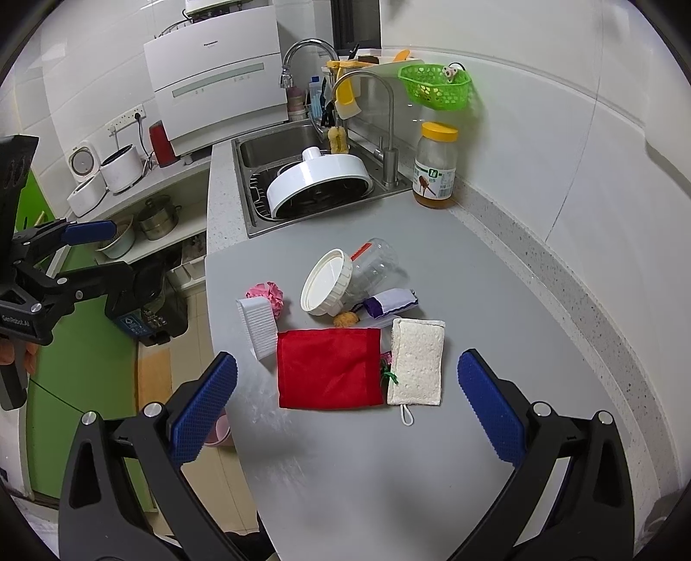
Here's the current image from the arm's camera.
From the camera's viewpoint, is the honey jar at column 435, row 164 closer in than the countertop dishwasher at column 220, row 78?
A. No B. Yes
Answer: B
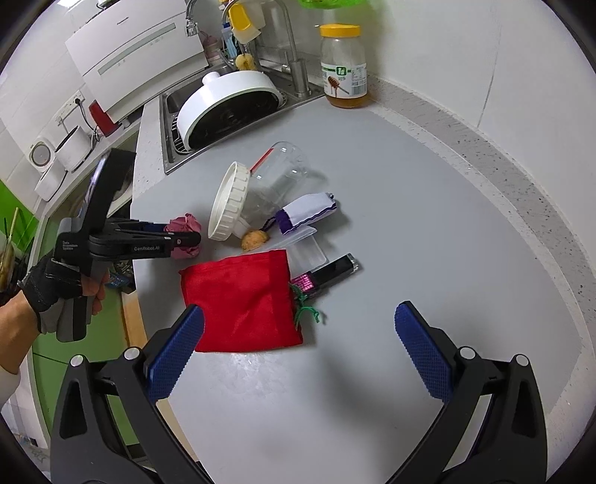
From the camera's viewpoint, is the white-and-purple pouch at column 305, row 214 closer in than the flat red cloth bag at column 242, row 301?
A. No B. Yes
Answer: A
